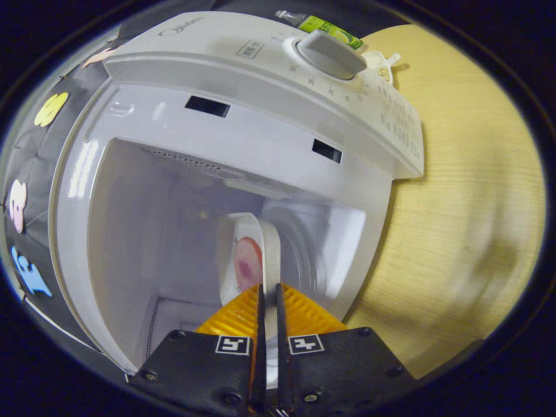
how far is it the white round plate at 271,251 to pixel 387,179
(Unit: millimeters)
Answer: approximately 128 mm
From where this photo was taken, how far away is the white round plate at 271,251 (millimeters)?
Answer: approximately 139 mm
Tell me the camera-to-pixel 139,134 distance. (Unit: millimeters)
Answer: approximately 74 mm
